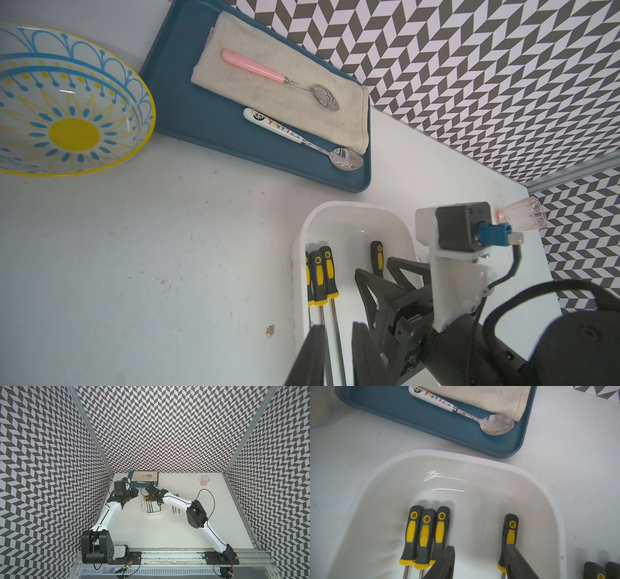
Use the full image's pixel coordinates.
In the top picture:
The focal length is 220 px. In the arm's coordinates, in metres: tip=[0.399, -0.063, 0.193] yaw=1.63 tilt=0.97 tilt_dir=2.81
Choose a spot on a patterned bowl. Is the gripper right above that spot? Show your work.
Patterned bowl: pixel (74, 134)
Going straight down, the gripper lands at: (244, 309)
Offset right in the image ≈ -0.185 m
Offset up in the image ≈ 0.155 m
Image right, in the arm's axes = (cos(yaw), sin(yaw)) = (cos(1.63), sin(1.63)) = (-0.059, 0.998)
Image up, in the arm's axes = (-sin(yaw), cos(yaw)) = (-0.998, -0.059)
Move = offset right * image right + offset up * image up = -0.185 * (-0.059, 0.998) + 0.155 * (-0.998, -0.059) = (-0.144, -0.194) m
New position = tip + move = (0.399, -0.063) + (-0.144, -0.194) = (0.255, -0.257) m
Length of the move = sqrt((-0.144)^2 + (-0.194)^2) = 0.242 m
Lined up (within 0.02 m)? 0.242 >= 0.02, so no
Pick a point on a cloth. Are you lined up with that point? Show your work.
Cloth: pixel (269, 95)
Going straight down, the gripper lands at: (244, 309)
Offset right in the image ≈ -0.004 m
Offset up in the image ≈ 0.282 m
Image right, in the arm's axes = (cos(yaw), sin(yaw)) = (cos(1.63), sin(1.63)) = (-0.059, 0.998)
Image up, in the arm's axes = (-sin(yaw), cos(yaw)) = (-0.998, -0.059)
Move = offset right * image right + offset up * image up = -0.004 * (-0.059, 0.998) + 0.282 * (-0.998, -0.059) = (-0.281, -0.021) m
New position = tip + move = (0.399, -0.063) + (-0.281, -0.021) = (0.118, -0.084) m
Length of the move = sqrt((-0.281)^2 + (-0.021)^2) = 0.282 m
Lined up (within 0.02 m)? 0.282 >= 0.02, so no
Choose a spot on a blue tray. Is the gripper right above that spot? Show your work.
Blue tray: pixel (187, 110)
Going straight down, the gripper lands at: (244, 309)
Offset right in the image ≈ -0.101 m
Offset up in the image ≈ 0.222 m
Image right, in the arm's axes = (cos(yaw), sin(yaw)) = (cos(1.63), sin(1.63)) = (-0.059, 0.998)
Image up, in the arm's axes = (-sin(yaw), cos(yaw)) = (-0.998, -0.059)
Move = offset right * image right + offset up * image up = -0.101 * (-0.059, 0.998) + 0.222 * (-0.998, -0.059) = (-0.216, -0.114) m
New position = tip + move = (0.399, -0.063) + (-0.216, -0.114) = (0.183, -0.177) m
Length of the move = sqrt((-0.216)^2 + (-0.114)^2) = 0.244 m
Lined up (within 0.02 m)? 0.244 >= 0.02, so no
